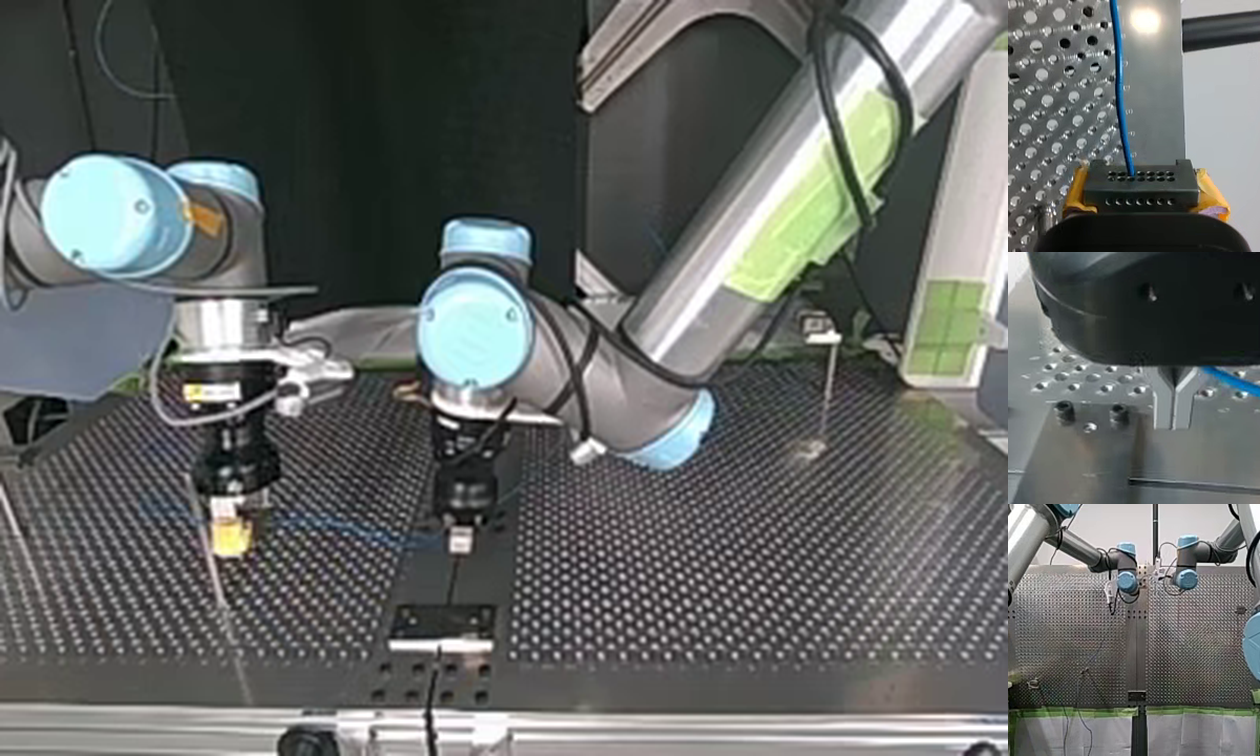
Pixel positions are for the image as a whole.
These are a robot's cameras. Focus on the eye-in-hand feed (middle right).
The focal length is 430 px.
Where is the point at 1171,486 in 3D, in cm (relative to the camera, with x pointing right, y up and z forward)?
(1.8, -5.0, 20.0)

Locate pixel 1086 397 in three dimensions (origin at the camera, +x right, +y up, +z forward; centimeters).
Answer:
(-2.8, -1.1, 25.5)

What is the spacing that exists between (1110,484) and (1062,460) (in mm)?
28

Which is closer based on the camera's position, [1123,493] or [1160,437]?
[1123,493]

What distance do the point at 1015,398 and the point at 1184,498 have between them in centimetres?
12.0

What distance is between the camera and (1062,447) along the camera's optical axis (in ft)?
0.712

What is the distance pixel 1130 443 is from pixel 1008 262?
52.68 inches

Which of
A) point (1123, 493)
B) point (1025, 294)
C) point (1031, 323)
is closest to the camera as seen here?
point (1123, 493)

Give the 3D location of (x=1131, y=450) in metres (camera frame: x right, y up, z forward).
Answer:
(-0.001, -0.036, 0.214)

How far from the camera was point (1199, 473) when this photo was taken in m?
0.205

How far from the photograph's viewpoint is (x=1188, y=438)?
0.224 meters

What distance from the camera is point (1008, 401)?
25.5cm

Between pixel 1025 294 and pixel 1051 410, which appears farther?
pixel 1025 294

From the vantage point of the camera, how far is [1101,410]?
23.9 centimetres

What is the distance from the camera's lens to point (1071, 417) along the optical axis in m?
0.234

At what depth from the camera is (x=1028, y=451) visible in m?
0.220

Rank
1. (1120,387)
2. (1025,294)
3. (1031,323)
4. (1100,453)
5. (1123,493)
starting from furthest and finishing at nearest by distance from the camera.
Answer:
(1025,294)
(1031,323)
(1120,387)
(1100,453)
(1123,493)

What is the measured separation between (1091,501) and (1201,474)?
0.176 feet

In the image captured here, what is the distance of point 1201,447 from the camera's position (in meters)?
0.218

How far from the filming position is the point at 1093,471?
203 mm

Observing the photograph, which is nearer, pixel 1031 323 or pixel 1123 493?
pixel 1123 493

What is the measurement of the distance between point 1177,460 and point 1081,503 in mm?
52

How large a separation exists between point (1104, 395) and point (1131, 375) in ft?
0.081
